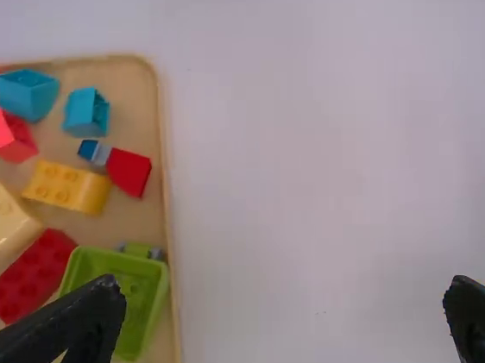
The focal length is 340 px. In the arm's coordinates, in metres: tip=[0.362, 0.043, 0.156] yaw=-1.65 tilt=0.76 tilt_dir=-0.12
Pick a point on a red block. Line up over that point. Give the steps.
Red block: pixel (27, 284)
Where the gripper would land: (275, 283)
Offset right in the image ~ -0.183 m
Offset up in the image ~ 0.000 m
Image right, in the arm's axes = (cos(yaw), sin(yaw)) = (cos(-1.65), sin(-1.65)) = (-0.079, -0.997)
Image up, in the arm's axes = (-sin(yaw), cos(yaw)) = (0.997, -0.079)
Move = offset right * image right + offset up * image up = -0.183 * (-0.079, -0.997) + 0.000 * (0.997, -0.079) = (0.014, 0.182) m
New position = tip + move = (0.362, 0.043) + (0.014, 0.182) = (0.376, 0.225) m
Length of the move = sqrt(0.014**2 + 0.182**2) = 0.183 m
Already lined up (within 0.02 m)? 0.183 >= 0.02, so no
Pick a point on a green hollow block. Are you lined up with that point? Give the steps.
Green hollow block: pixel (141, 277)
Where the gripper would land: (275, 283)
Offset right in the image ~ -0.099 m
Offset up in the image ~ 0.005 m
Image right, in the arm's axes = (cos(yaw), sin(yaw)) = (cos(-1.65), sin(-1.65)) = (-0.079, -0.997)
Image up, in the arm's axes = (-sin(yaw), cos(yaw)) = (0.997, -0.079)
Move = offset right * image right + offset up * image up = -0.099 * (-0.079, -0.997) + 0.005 * (0.997, -0.079) = (0.013, 0.098) m
New position = tip + move = (0.362, 0.043) + (0.013, 0.098) = (0.375, 0.141) m
Length of the move = sqrt(0.013**2 + 0.098**2) = 0.099 m
Lined up (within 0.02 m)? 0.099 >= 0.02, so no
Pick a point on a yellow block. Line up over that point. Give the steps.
Yellow block: pixel (61, 185)
Where the gripper would land: (275, 283)
Offset right in the image ~ -0.167 m
Offset up in the image ~ 0.074 m
Image right, in the arm's axes = (cos(yaw), sin(yaw)) = (cos(-1.65), sin(-1.65)) = (-0.079, -0.997)
Image up, in the arm's axes = (-sin(yaw), cos(yaw)) = (0.997, -0.079)
Move = offset right * image right + offset up * image up = -0.167 * (-0.079, -0.997) + 0.074 * (0.997, -0.079) = (0.087, 0.161) m
New position = tip + move = (0.362, 0.043) + (0.087, 0.161) = (0.449, 0.204) m
Length of the move = sqrt(0.087**2 + 0.161**2) = 0.183 m
Already lined up (within 0.02 m)? 0.183 >= 0.02, so no
